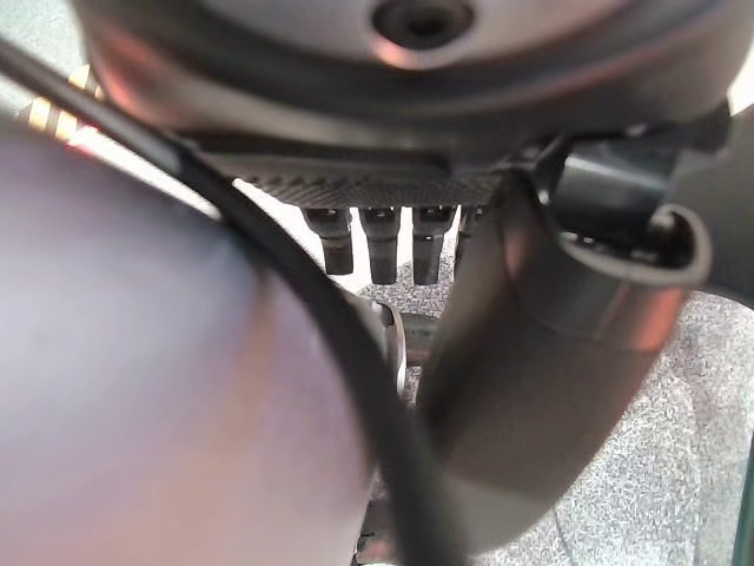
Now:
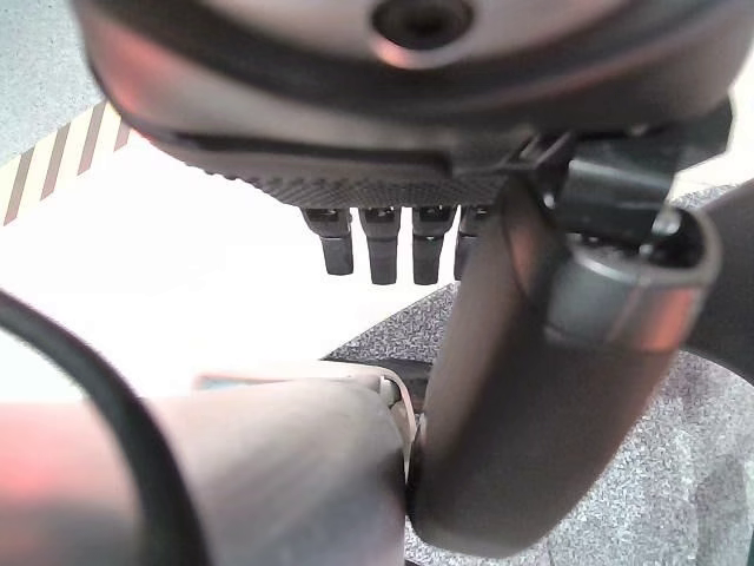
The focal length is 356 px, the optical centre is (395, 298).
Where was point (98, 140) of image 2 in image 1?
hidden
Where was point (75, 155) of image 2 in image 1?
hidden
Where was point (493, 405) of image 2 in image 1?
on the gripper
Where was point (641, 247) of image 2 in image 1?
on the gripper
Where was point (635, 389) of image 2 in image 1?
on the gripper
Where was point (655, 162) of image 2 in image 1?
on the gripper
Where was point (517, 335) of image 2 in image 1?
on the gripper
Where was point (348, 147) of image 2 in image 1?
on the gripper
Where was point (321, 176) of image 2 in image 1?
on the gripper
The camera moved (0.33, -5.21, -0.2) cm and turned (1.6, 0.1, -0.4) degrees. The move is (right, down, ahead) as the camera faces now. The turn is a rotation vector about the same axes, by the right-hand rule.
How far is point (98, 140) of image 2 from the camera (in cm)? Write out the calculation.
Same point in image 1: hidden, so can't triangulate
Estimated depth ~ 54.3 cm
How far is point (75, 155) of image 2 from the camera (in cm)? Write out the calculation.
Same point in image 1: hidden, so can't triangulate
Estimated depth ~ 54.2 cm
